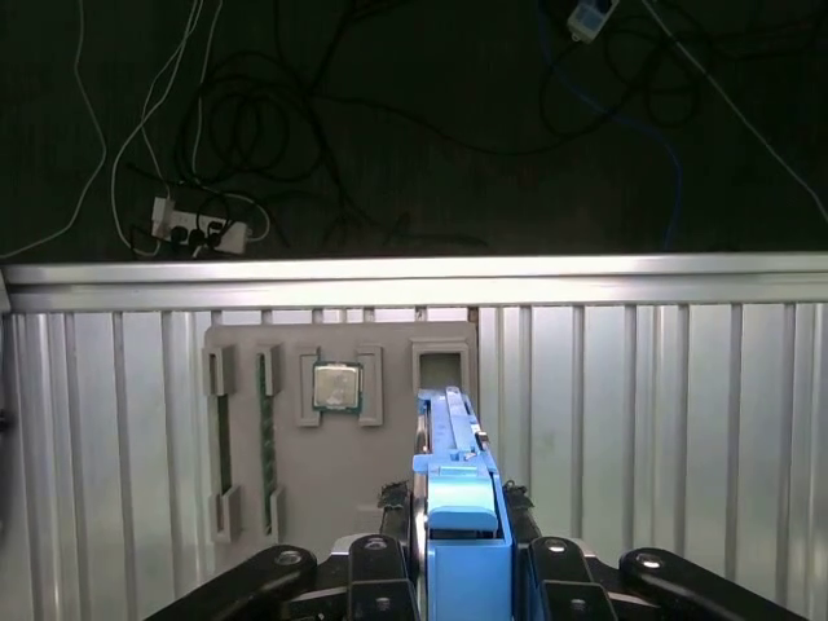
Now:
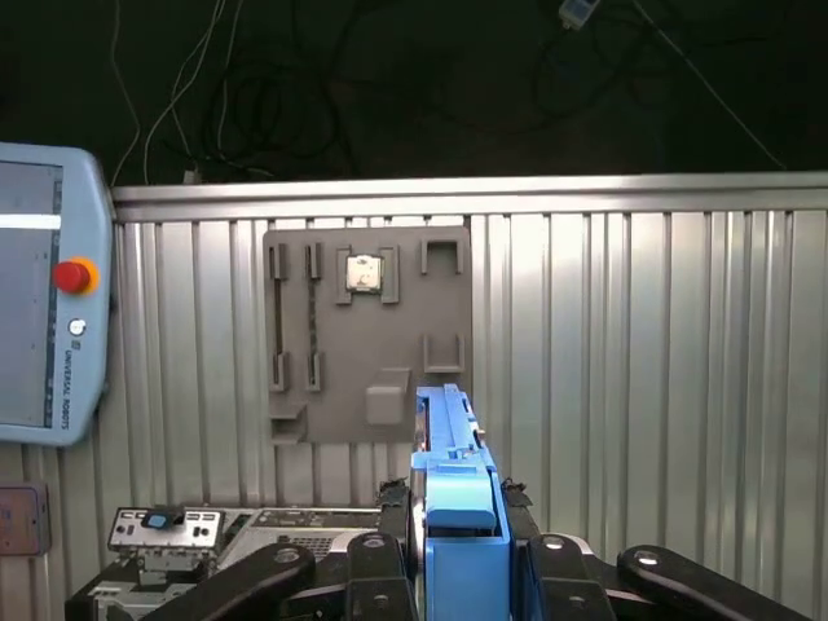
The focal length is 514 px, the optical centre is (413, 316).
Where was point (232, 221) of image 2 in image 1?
[165, 312]
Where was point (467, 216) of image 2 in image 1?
[472, 308]
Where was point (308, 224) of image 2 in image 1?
[265, 317]
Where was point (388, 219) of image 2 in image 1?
[369, 311]
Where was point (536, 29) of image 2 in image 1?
[542, 41]
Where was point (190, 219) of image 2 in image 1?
[111, 309]
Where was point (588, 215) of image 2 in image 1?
[631, 306]
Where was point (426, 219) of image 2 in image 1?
[418, 311]
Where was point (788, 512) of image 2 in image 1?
out of view
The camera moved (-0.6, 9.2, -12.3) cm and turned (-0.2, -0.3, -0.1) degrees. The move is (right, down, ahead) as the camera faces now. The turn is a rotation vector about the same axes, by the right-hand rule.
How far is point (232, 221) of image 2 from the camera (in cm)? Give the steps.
Match in image 1: (165, 312)
Lens distortion: small
Corrected for the turn = (165, 312) rotated by (0.2, 0.3, 0.1) degrees = (168, 310)
Parallax in y = 310 - 221 = 89 px
Pixels from centre = 310 - 316 = -6 px
Depth = (focal length × move down - pixels from centre × move ahead) / parallax = (514 × 9.2 - (-6) × (-12.3)) / 89 = (4728.8 - 73.8) / 89 = 4655 / 89 = 52.3 cm
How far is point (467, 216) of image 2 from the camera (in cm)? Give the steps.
Match in image 1: (472, 308)
Lens distortion: small
Corrected for the turn = (472, 308) rotated by (0.2, 0.3, 0.1) degrees = (475, 306)
Parallax in y = 306 - 216 = 90 px
Pixels from centre = 306 - 316 = -10 px
Depth = (focal length × move down - pixels from centre × move ahead) / parallax = (514 × 9.2 - (-10) × (-12.3)) / 90 = (4728.8 - 123) / 90 = 4605.8 / 90 = 51.2 cm
